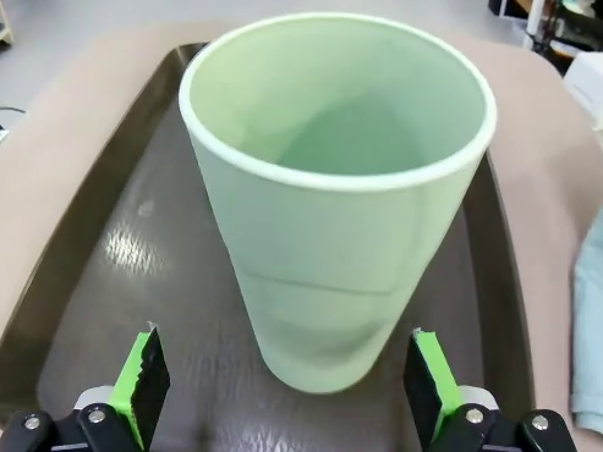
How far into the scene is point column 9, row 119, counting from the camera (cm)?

Maybe 192.2 cm.

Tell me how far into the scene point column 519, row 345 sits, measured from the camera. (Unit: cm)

Depth: 21.2 cm.

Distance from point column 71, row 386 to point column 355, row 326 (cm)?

It's about 17.0 cm.

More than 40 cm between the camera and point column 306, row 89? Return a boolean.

False

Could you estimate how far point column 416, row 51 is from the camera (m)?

Estimated at 0.135 m.

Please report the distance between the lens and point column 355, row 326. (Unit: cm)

Roughly 14.8 cm from the viewpoint.

